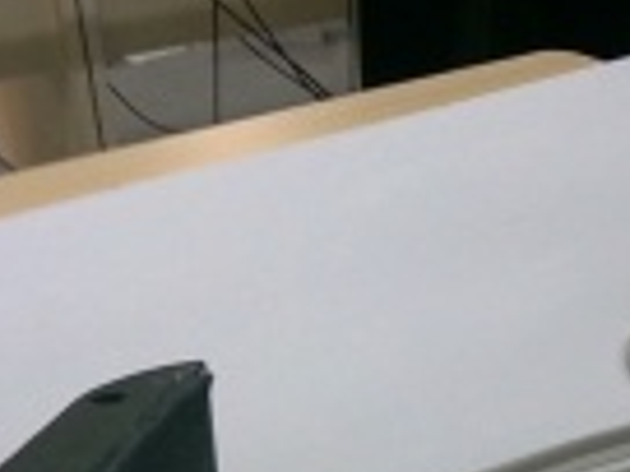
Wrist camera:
Need to know how much deeper the surface at [39, 122] is than the surface at [145, 247]. Measure in m. Tell me briefly. Answer: by 1.458 m
I'm wondering how far the surface at [604, 210] is from the surface at [145, 247]. Measure in m. Tell me briefly. Answer: roughly 0.204 m
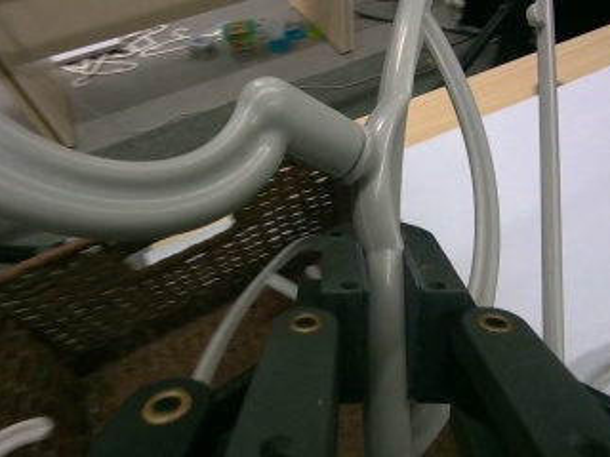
Need to know how much deeper the surface at [498, 157] is than the surface at [212, 313]. Measure in m. Tell me briefly. Answer: by 0.070 m
I'm wondering how far the curved hook at [174, 172] is from the surface at [498, 157]. Measure in m. Tell me briefly. Answer: roughly 0.444 m
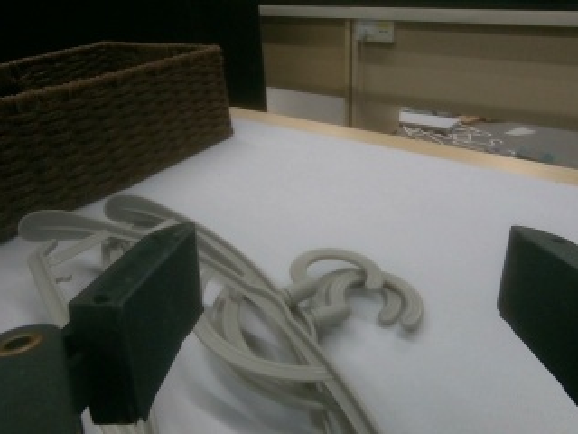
Need to know how much deeper the surface at [320, 40] is than the surface at [232, 67]. Measure in m. Tell me briefly. Answer: by 0.305 m
I'm wondering how far the surface at [401, 404] is from the surface at [389, 120]. Measure in m. Tell me briefly. Answer: roughly 2.126 m
